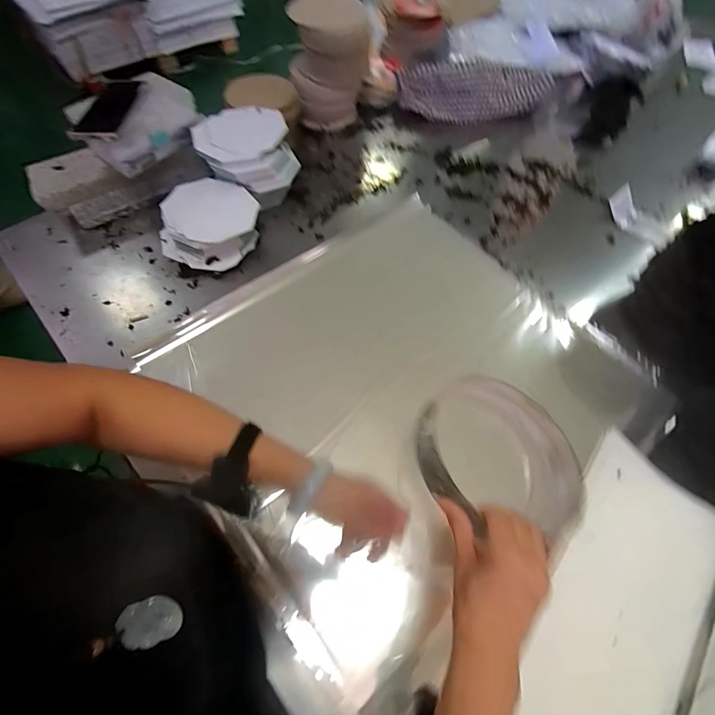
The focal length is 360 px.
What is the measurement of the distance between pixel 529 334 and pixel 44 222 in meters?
0.920

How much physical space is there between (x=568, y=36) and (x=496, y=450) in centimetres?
115.0

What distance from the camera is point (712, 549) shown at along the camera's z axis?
45.3cm

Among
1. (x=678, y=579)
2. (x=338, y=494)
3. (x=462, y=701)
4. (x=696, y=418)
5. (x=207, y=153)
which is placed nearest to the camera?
(x=462, y=701)

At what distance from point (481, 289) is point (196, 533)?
1.833 feet

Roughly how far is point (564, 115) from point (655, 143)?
265 millimetres

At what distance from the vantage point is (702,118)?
3.320ft

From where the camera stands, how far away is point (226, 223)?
637mm

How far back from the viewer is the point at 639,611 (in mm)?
427

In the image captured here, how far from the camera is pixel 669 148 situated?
3.352 ft

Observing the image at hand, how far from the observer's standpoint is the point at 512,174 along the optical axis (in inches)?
31.94

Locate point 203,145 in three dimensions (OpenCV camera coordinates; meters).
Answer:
(-0.272, -0.371, 0.648)

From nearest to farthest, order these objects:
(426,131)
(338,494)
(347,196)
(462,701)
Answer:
(462,701), (338,494), (347,196), (426,131)

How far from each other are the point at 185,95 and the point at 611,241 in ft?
2.850

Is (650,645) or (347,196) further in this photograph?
(347,196)

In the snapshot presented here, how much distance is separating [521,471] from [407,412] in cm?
17.7

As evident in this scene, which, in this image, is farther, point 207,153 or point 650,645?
point 207,153

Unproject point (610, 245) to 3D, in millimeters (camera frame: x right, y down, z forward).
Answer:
(498, -219, 728)

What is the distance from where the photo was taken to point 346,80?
815 mm

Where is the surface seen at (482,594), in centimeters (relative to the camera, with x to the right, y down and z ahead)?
(9.8, 18.7, 28.1)

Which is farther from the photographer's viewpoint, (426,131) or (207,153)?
(426,131)

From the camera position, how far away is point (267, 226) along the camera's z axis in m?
0.723

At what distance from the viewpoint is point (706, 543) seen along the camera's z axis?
0.457m
